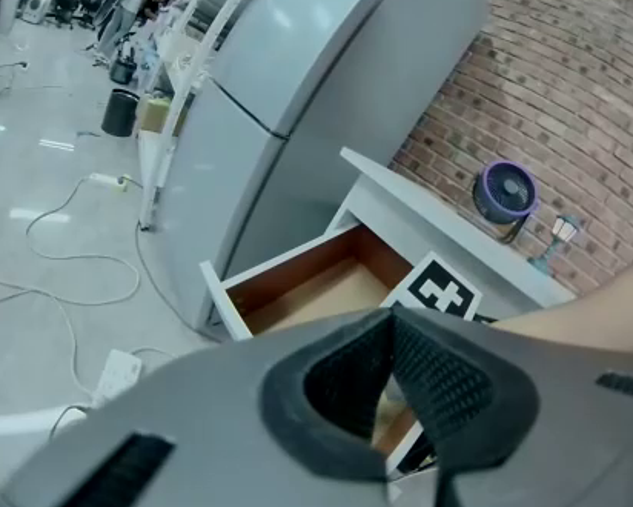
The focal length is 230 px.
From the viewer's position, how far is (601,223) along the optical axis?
1.266 ft

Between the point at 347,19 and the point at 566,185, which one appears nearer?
the point at 347,19

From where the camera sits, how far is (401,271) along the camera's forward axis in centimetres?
43.1

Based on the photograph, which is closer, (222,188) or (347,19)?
(347,19)

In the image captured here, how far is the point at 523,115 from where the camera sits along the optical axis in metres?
0.491

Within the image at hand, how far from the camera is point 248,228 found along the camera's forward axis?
591mm

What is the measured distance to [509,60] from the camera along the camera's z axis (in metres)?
0.465

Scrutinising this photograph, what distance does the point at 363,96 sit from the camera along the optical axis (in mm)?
474

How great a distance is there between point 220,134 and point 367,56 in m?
0.405

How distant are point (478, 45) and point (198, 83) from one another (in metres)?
1.092

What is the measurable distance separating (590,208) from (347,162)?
826 millimetres

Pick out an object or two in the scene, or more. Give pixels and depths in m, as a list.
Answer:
- drawer (298, 272): 0.421 m

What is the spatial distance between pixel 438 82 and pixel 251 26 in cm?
63.9

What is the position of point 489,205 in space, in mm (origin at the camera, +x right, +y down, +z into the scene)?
(367, -91, 399)

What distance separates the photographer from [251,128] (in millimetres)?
457

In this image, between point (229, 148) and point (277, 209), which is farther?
point (277, 209)

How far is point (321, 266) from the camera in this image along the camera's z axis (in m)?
0.464

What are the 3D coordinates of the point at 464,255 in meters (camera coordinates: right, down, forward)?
(0.196, 0.011, 0.274)
